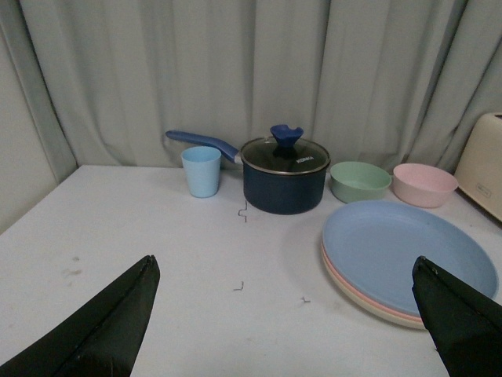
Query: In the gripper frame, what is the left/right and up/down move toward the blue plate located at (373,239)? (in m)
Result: 0.188 right, 0.243 down
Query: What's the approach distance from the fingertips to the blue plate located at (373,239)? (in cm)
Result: 31.7
